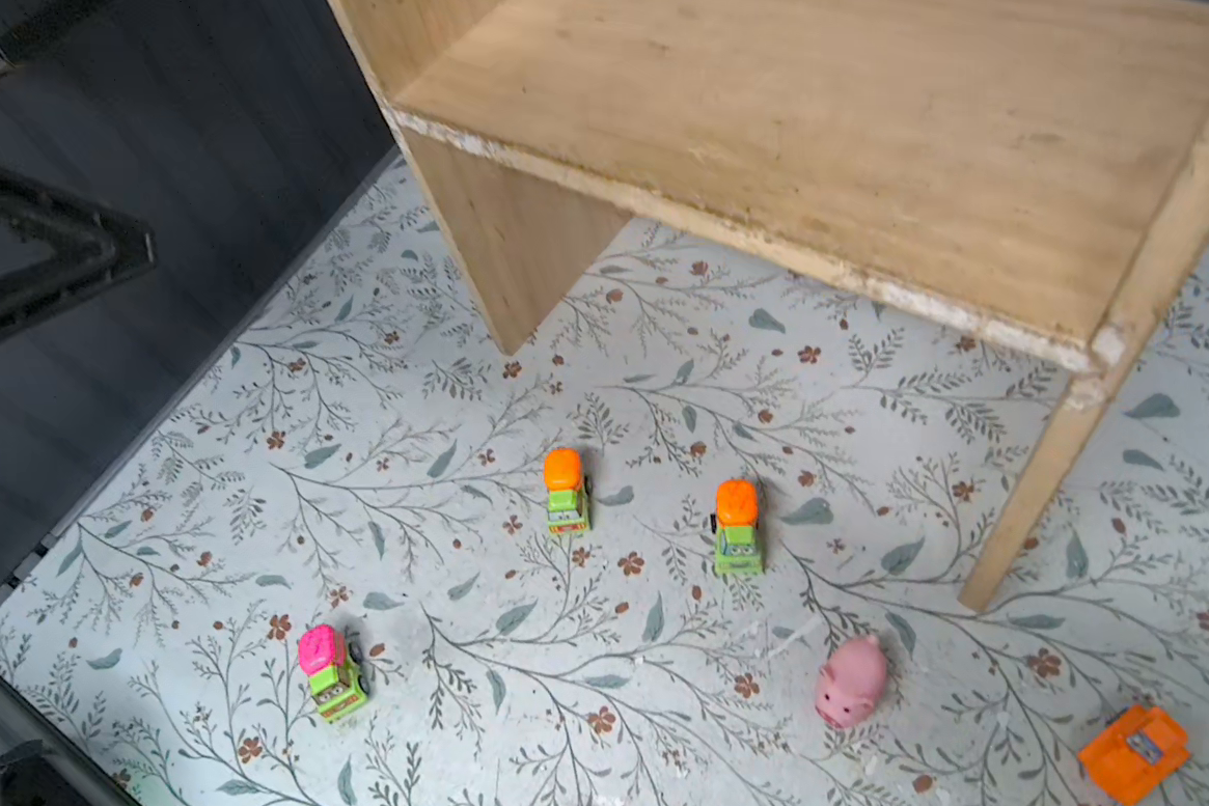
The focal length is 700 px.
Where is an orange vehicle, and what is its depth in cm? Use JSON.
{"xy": [1133, 754], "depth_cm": 33.5}
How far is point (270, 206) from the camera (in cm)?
74.4
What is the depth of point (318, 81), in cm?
74.5
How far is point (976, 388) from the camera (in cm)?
47.9
